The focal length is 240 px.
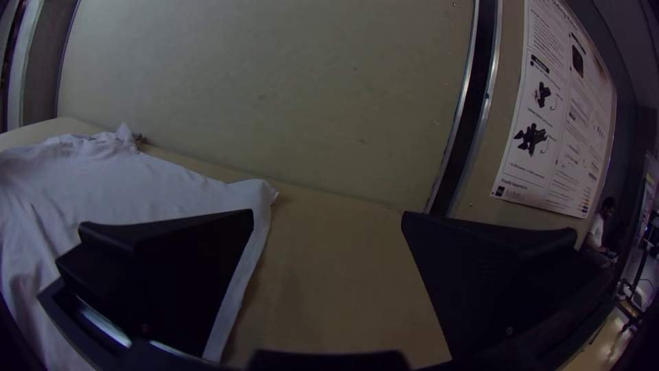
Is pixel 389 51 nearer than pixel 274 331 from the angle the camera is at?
No

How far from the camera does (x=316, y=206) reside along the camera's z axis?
47.6cm

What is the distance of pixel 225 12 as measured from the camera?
1.567 ft

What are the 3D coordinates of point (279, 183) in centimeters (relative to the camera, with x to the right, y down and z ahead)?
(-11.4, 6.2, 54.6)

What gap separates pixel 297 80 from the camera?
0.527 m

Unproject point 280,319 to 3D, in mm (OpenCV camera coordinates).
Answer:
(-47, 161, 189)

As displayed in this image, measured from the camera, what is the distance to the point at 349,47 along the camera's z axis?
20.28 inches

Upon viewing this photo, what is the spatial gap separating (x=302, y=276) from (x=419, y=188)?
438 mm

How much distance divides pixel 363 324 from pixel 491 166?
24.00 inches

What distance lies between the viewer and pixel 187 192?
0.353 metres

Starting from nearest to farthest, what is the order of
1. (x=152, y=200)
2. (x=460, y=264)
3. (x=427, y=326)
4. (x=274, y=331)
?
(x=460, y=264) < (x=274, y=331) < (x=427, y=326) < (x=152, y=200)

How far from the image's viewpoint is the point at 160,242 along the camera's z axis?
1.83 inches

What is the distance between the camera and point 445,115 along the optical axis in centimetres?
56.0

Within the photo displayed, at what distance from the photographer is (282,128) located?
54.8 cm

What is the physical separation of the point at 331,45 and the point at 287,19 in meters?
0.127

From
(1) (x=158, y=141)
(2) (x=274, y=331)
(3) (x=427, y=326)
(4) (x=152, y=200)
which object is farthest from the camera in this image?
(1) (x=158, y=141)

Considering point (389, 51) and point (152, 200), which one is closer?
point (152, 200)

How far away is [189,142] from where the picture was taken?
541mm

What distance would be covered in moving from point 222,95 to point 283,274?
44.5 centimetres

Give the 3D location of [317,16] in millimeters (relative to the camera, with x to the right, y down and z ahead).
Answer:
(-26, -337, 495)

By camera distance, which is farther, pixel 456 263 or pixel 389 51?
pixel 389 51

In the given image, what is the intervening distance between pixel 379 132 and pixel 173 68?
1.866 feet

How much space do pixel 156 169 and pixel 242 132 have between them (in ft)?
0.749
